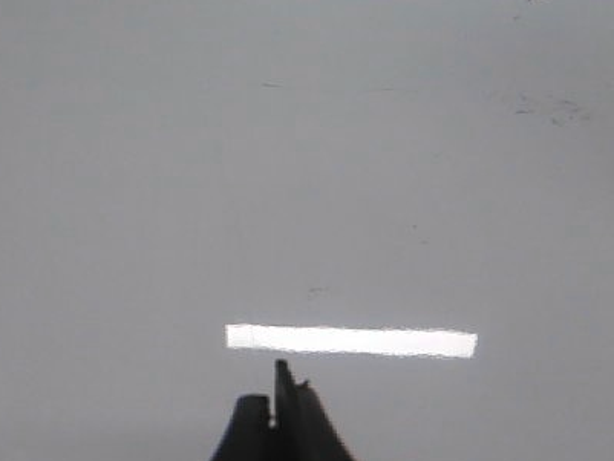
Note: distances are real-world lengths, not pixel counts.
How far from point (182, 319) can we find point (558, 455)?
0.174m

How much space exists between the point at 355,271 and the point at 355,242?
0.045 feet

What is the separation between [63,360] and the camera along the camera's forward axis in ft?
1.098

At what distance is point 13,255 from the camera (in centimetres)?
34.5

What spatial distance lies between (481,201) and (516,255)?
2.9 centimetres

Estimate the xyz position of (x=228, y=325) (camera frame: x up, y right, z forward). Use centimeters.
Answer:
(-4.3, -3.5, 34.0)

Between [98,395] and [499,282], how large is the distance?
18.7 cm

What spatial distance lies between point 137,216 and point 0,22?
12.3 cm

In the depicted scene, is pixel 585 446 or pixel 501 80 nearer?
pixel 585 446

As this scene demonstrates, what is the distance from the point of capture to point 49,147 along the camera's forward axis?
0.358 meters

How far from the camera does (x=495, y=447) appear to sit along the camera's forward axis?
0.331m

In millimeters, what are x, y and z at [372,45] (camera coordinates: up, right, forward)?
(90, 32, 373)

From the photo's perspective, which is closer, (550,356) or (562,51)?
(550,356)

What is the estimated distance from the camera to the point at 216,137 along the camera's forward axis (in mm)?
361

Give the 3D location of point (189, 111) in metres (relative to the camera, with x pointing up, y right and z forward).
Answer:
(0.058, -0.057, 0.364)

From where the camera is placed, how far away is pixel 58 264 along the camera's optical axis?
344 millimetres

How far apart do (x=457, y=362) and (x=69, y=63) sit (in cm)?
23.3

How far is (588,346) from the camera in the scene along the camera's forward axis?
341mm

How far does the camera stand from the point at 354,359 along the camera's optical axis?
338 millimetres

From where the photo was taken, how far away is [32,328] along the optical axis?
0.338 m
